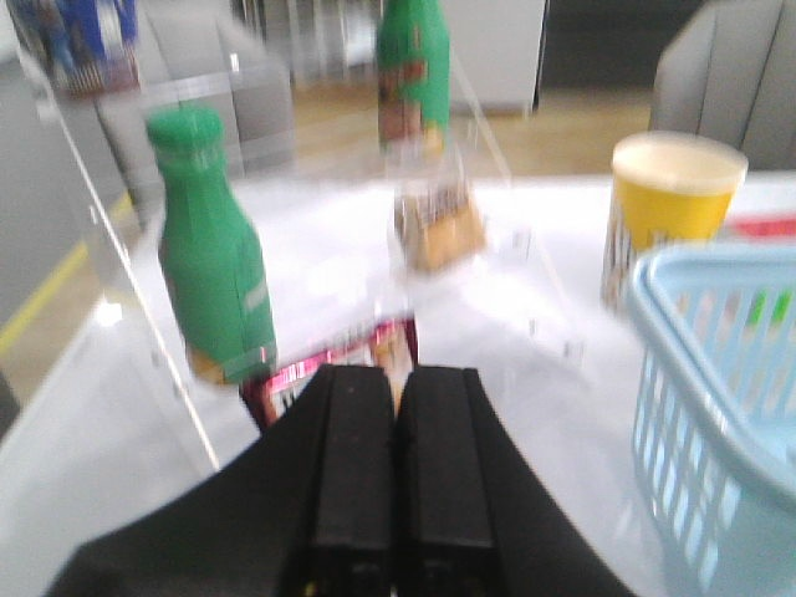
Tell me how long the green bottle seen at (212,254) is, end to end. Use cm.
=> Looks like 18.9 cm.
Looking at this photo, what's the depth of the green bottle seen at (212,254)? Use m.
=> About 0.385 m.
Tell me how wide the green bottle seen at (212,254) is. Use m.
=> It measures about 0.061 m.
